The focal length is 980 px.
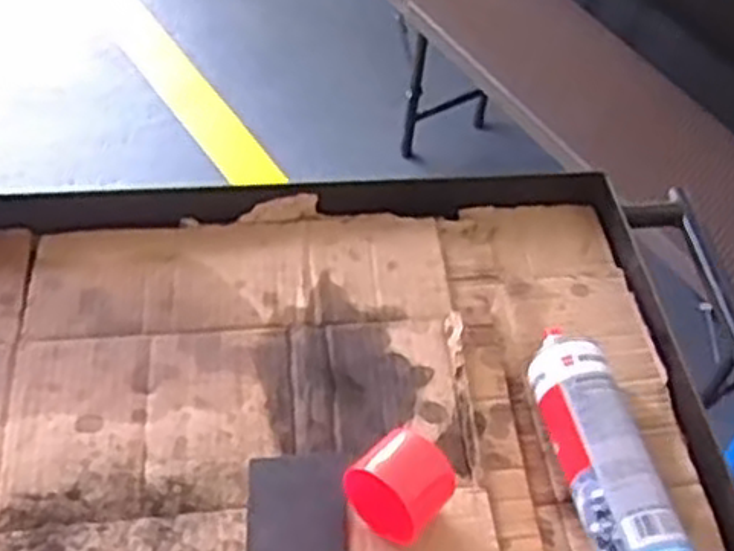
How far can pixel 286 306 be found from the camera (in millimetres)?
845

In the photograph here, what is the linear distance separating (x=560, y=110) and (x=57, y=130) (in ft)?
3.40

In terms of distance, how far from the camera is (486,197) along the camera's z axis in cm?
93.7

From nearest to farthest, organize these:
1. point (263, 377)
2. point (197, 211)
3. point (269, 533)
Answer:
1. point (269, 533)
2. point (263, 377)
3. point (197, 211)

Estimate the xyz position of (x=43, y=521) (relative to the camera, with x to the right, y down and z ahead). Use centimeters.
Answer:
(-22.2, 17.1, 72.1)

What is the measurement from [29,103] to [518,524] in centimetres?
166.1

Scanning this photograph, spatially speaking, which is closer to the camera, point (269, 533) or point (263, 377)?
point (269, 533)

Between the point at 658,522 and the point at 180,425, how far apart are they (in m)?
0.36

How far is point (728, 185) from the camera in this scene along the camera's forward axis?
160.4cm

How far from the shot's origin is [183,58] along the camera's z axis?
2.43 m

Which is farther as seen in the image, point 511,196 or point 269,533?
point 511,196

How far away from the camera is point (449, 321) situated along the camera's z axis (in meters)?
0.84

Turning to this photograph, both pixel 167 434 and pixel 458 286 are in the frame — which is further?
pixel 458 286

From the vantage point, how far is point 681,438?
78.1cm

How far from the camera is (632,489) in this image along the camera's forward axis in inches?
27.22

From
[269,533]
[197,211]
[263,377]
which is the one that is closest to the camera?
[269,533]

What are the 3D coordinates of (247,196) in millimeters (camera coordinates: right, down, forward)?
(-104, -72, 897)

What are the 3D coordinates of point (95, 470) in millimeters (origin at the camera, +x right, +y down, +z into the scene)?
(-194, 142, 747)

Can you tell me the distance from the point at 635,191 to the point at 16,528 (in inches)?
49.45

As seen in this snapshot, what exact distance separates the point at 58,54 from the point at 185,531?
1813 mm

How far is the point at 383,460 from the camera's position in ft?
2.26

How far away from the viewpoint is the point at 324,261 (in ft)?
2.86

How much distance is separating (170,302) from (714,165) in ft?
3.67
